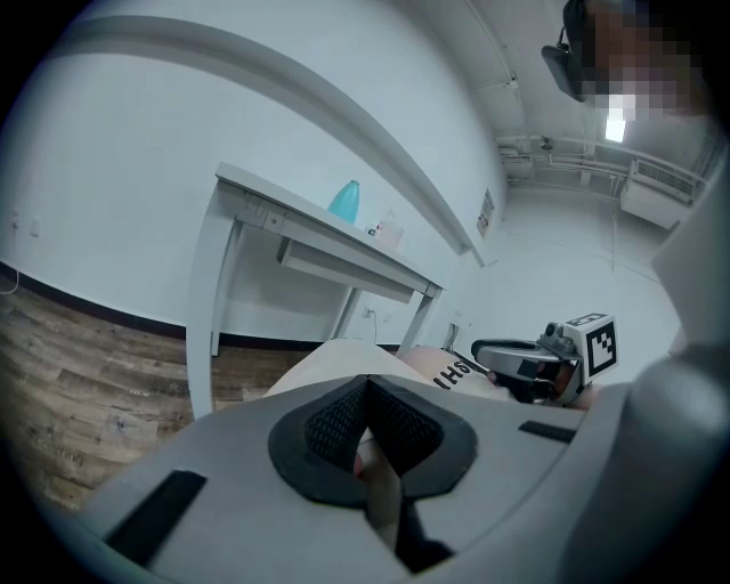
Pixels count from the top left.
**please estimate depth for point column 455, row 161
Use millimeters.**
1202 mm

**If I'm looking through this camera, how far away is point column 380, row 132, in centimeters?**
81.8 cm

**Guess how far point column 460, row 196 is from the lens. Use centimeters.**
139.0 cm

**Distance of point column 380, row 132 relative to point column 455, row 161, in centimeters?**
82.8 cm

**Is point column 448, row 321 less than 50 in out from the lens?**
nope

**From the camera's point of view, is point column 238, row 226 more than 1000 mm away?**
nope

